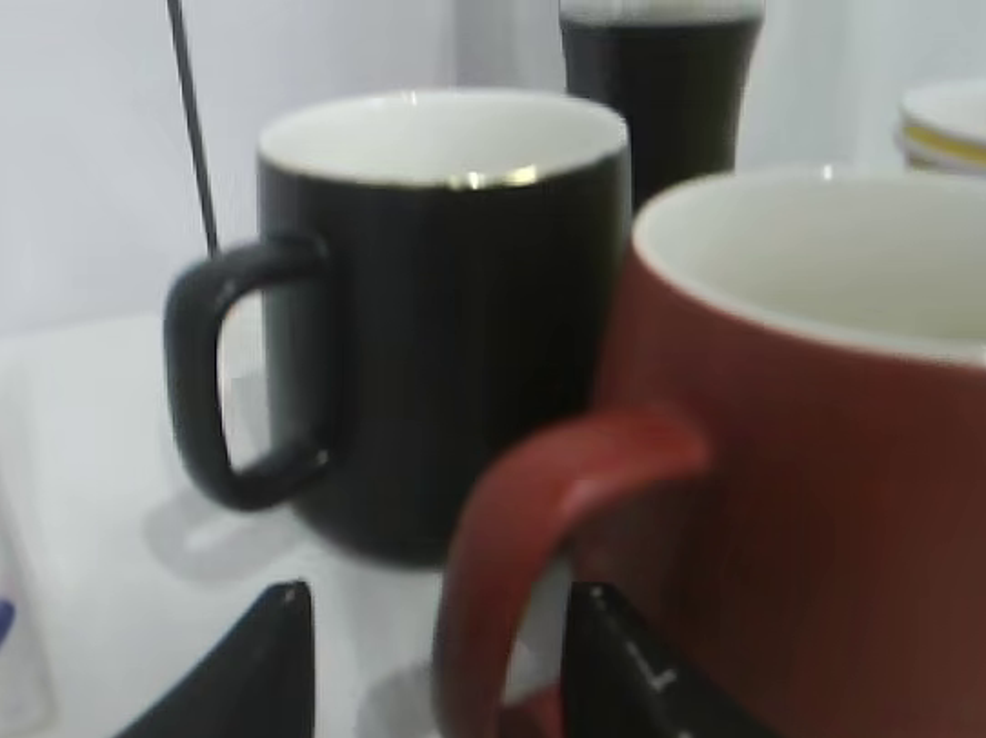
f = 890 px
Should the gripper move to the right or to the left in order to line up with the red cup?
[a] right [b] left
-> [a] right
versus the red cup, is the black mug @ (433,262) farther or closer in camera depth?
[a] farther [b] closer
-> [a] farther
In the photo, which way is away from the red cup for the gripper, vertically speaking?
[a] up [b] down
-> [b] down
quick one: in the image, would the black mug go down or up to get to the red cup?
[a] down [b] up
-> [a] down
